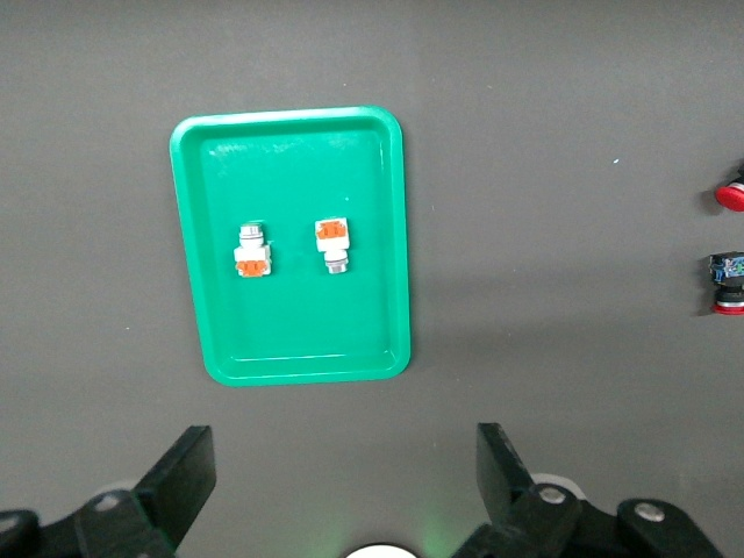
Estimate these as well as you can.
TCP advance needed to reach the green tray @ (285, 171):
39 centimeters
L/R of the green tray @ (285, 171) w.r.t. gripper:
Left
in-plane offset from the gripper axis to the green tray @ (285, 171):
Left by 10 centimeters, up by 16 centimeters
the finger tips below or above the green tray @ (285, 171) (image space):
Below
